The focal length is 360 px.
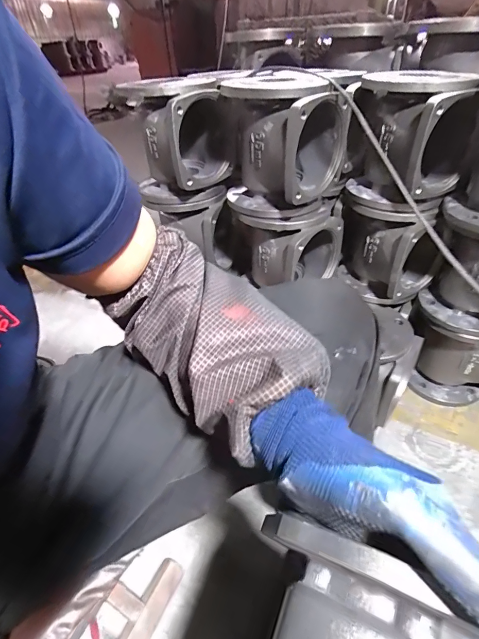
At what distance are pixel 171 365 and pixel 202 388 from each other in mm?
39

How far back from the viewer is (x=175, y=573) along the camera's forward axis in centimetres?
55.3

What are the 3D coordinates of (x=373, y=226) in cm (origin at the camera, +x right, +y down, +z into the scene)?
(26.0, -18.0, 70.1)

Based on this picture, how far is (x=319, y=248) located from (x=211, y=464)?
0.529 m

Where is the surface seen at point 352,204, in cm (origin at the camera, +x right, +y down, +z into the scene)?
(21.9, -22.4, 70.4)

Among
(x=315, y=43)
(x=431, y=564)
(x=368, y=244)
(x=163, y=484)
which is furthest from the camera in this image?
(x=315, y=43)

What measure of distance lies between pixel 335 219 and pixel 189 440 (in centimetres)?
50.8

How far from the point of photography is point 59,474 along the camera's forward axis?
31.8 centimetres

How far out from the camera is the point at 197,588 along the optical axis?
1.816ft

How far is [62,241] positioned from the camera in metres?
0.223

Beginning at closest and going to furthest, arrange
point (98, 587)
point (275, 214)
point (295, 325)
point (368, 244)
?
point (295, 325) → point (98, 587) → point (275, 214) → point (368, 244)

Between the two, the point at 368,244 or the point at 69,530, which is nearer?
the point at 69,530

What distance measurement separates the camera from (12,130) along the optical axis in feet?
0.552

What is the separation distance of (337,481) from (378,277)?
0.629 m

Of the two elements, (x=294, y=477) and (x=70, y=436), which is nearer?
(x=294, y=477)

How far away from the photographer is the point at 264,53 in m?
0.848

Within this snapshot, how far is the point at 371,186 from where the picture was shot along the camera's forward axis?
2.321 ft

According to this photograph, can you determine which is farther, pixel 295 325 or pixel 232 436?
pixel 295 325

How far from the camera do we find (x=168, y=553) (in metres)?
0.591

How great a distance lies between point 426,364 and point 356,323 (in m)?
0.586

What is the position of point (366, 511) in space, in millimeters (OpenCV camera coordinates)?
(63, 95, 181)

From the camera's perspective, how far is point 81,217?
22.1 centimetres

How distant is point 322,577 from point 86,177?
0.945ft
